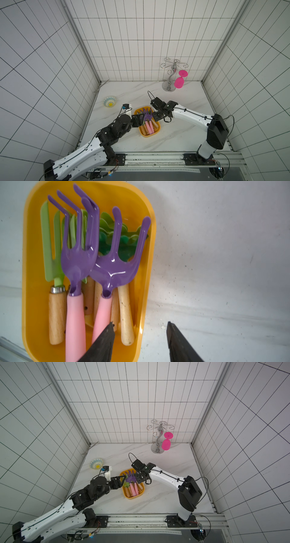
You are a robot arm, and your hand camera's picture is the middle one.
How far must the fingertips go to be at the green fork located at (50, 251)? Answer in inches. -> Roughly 5.7 inches
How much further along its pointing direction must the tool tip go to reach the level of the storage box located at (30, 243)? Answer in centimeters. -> Roughly 6.6 centimeters
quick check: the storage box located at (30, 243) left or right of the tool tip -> Left
